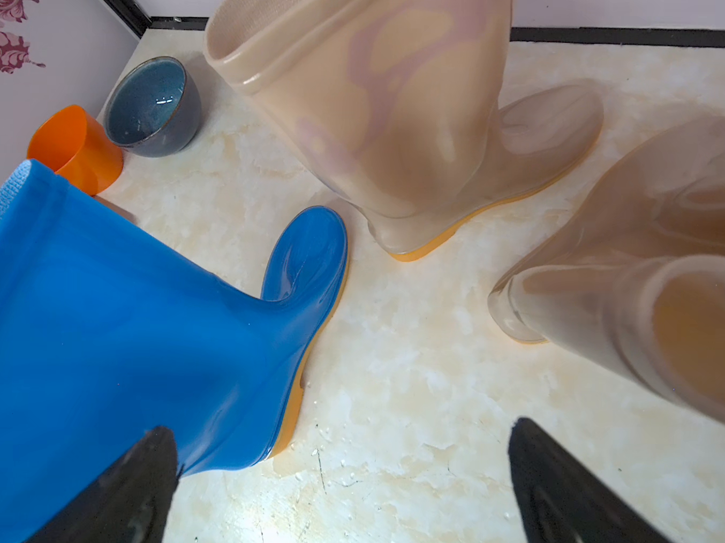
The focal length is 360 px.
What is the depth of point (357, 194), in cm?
25.0
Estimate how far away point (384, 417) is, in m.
0.337
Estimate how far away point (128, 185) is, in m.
0.554
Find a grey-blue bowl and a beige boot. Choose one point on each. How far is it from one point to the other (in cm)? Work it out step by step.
Grey-blue bowl: at (157, 89), depth ≈ 54.6 cm
Beige boot: at (357, 36), depth ≈ 16.9 cm
Offset across the image ≈ 31.2 cm
Depth offset = 54.6 − 16.9 = 37.7 cm
Straight-line distance = √(offset across the image² + depth offset²) = √(31.2² + 37.7²) = 48.9 cm
